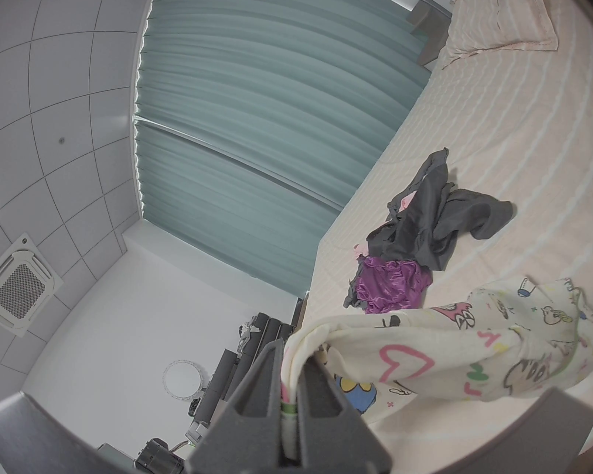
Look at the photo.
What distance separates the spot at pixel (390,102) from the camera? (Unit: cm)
119.0 centimetres.
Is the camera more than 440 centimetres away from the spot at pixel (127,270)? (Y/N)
N.
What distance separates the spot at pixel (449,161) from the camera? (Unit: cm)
48.5 centimetres.
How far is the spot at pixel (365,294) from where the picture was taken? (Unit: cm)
56.8 centimetres.
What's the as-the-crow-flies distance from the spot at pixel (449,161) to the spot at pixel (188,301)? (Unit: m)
3.031 metres.
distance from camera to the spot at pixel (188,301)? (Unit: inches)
95.3 inches.
